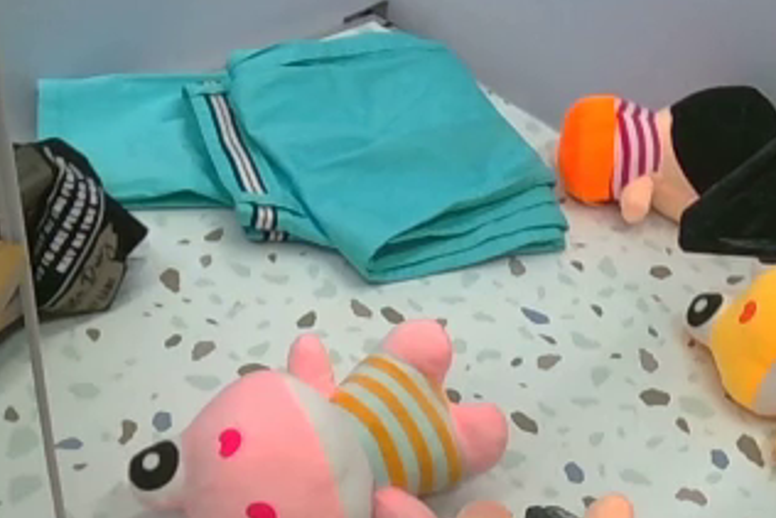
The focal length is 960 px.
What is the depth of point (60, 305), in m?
0.61
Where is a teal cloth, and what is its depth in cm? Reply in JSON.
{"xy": [364, 148], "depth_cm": 72.0}
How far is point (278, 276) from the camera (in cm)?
68.1
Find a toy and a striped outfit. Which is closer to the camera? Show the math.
Toy: pixel (298, 462), depth ~ 46.5 cm
Striped outfit: pixel (396, 406), depth ~ 51.8 cm
Comparison: 46.5 < 51.8
Closer to the camera: toy
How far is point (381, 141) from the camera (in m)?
0.73
